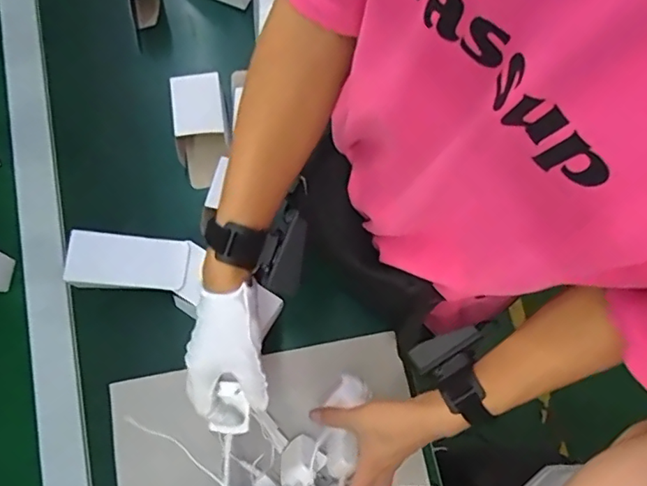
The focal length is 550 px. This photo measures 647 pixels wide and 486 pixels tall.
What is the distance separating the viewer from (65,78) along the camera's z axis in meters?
0.778

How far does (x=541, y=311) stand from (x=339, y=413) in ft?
0.700

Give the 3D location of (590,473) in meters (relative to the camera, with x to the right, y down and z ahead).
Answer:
(0.212, 0.184, 0.424)

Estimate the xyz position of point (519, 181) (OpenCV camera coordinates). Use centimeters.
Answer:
(11.8, -3.6, 33.3)

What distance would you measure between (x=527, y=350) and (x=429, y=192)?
0.159 m

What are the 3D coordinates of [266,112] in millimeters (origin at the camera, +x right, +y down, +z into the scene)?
(-45, -102, 438)

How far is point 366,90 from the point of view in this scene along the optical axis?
1.353 feet

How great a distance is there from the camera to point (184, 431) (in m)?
0.649

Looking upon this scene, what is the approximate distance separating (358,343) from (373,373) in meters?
0.041

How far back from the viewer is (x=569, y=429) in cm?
61.3

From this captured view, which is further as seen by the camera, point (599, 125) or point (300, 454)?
point (300, 454)

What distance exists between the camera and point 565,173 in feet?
0.991

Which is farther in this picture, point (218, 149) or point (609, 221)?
point (218, 149)

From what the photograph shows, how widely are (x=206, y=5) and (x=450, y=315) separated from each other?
0.573 metres

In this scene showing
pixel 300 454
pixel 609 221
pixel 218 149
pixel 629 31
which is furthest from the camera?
pixel 218 149

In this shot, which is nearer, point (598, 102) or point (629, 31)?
point (629, 31)

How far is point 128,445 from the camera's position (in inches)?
24.48

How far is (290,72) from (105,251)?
14.25 inches

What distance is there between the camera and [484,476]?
0.622 metres

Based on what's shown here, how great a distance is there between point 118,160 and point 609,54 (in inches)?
25.85

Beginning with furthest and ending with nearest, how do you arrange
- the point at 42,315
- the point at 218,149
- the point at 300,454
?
1. the point at 218,149
2. the point at 42,315
3. the point at 300,454

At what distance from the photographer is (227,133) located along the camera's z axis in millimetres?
735

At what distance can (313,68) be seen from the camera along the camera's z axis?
43.9cm
